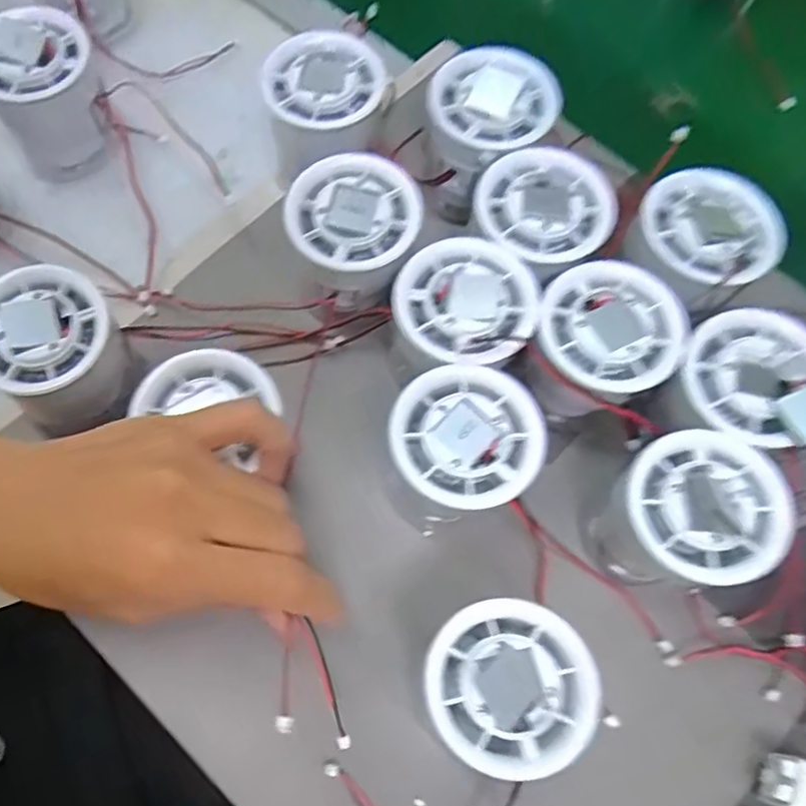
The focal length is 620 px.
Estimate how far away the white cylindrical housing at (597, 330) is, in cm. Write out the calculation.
Opposite edges: (533, 340), (687, 340)
True span ~ 6.8 cm
Span in the image = 687 - 533 = 154 px
Distance from the camera = focal length * true span / span in the image = 620 * 6.8 / 154 = 27.4 cm
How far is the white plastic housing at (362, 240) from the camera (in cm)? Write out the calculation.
Opposite edges: (350, 153), (350, 309)
True span ~ 7.3 cm
Span in the image = 309 - 153 = 156 px
Distance from the camera = focal length * true span / span in the image = 620 * 7.3 / 156 = 29.0 cm
